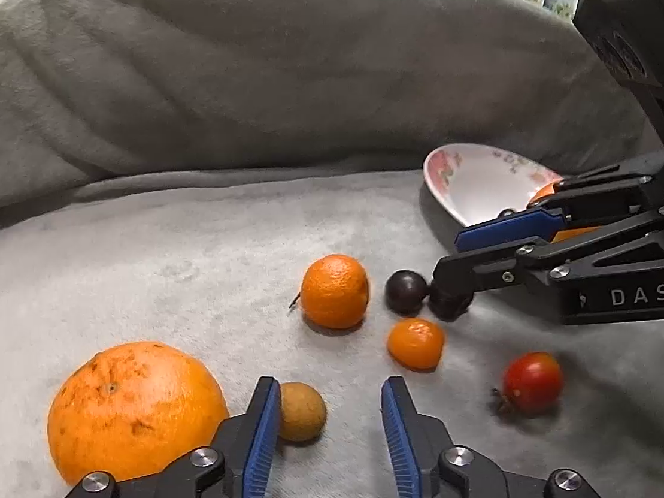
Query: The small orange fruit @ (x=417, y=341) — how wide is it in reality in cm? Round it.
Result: Around 3 centimeters, I'd say.
